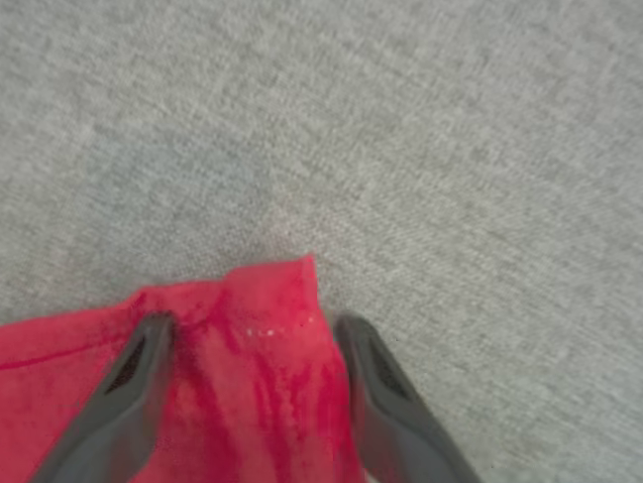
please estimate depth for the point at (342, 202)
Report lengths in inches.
3.7 in

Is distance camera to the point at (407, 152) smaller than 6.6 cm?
no

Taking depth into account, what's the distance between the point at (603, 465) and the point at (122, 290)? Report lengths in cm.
10.5 cm

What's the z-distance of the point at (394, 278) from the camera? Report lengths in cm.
9.6 cm

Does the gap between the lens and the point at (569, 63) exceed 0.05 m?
yes

